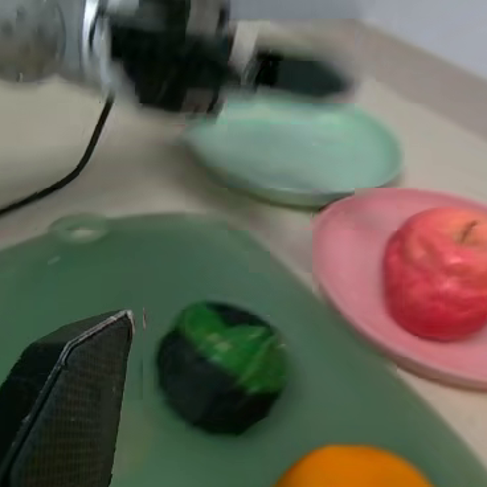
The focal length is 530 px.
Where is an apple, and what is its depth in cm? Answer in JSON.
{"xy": [447, 269], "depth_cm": 28.7}
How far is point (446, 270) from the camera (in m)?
0.288
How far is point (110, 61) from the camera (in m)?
0.288
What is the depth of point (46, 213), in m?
0.362
